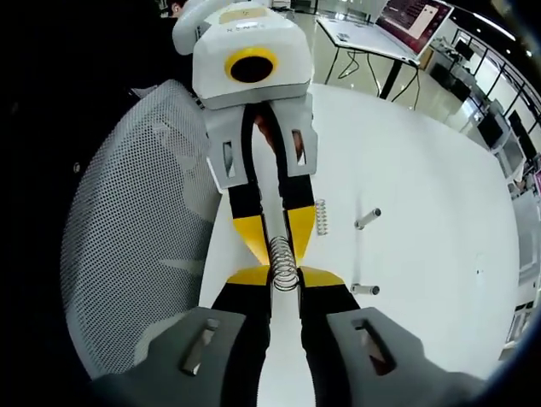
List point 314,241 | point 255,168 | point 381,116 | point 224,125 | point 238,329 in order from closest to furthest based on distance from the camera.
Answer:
point 238,329 → point 224,125 → point 314,241 → point 255,168 → point 381,116

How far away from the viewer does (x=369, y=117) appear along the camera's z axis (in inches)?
14.88

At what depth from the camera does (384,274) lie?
22.3cm

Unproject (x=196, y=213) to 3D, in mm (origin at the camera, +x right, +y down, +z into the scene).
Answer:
(-114, 16, 264)

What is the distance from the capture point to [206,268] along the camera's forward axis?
0.768ft

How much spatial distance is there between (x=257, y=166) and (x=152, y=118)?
0.188m

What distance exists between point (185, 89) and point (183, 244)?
0.226m

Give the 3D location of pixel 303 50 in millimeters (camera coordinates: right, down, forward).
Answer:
(16, -78, 66)

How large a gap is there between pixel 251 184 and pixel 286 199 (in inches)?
1.09

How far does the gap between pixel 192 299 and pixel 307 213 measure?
0.236 m

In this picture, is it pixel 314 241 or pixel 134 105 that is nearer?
pixel 134 105

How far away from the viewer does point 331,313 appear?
6.5 centimetres

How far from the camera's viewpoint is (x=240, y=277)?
0.098 meters

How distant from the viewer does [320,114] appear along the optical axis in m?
0.376

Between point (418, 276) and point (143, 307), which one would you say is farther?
point (418, 276)

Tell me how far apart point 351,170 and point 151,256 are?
1.148 feet

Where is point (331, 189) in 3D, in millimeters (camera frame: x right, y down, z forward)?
(101, -23, 288)

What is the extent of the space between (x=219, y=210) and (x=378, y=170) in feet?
0.997

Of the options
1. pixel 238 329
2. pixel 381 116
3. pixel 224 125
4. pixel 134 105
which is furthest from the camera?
pixel 381 116

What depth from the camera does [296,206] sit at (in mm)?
132

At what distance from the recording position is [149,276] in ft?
0.597

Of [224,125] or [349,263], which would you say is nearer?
[224,125]

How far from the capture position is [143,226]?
184mm
